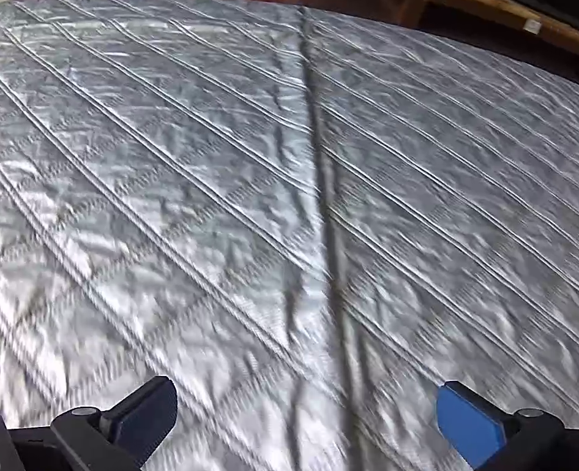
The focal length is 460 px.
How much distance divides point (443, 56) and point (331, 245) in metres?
0.39

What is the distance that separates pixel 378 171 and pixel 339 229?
7.5cm

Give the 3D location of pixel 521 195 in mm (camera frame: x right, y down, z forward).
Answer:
(198, -38, 358)

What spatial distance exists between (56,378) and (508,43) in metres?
1.24

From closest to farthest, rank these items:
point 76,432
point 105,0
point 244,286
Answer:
1. point 76,432
2. point 244,286
3. point 105,0

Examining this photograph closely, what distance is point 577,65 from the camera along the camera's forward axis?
3.679ft

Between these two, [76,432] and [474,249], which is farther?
[474,249]

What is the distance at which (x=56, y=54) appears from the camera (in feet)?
1.31

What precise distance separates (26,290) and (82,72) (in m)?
0.25

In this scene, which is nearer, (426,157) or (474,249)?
(474,249)

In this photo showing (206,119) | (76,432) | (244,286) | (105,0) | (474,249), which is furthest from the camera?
(105,0)

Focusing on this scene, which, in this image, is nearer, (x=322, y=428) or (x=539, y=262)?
(x=322, y=428)

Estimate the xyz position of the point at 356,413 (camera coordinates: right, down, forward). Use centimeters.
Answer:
(3.2, 8.4, 20.5)

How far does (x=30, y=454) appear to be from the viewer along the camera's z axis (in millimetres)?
80

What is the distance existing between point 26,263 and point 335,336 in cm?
17.8

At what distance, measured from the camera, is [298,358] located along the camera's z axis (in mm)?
221

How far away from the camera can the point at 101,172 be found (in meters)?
0.29

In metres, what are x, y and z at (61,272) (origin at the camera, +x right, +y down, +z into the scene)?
(-0.127, 0.018, 0.231)

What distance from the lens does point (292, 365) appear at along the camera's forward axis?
0.22 meters

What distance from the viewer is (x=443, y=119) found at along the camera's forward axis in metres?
0.42

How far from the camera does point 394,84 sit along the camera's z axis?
45.0 cm

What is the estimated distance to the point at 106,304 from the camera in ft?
0.73

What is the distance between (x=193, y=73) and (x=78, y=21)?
19.8cm
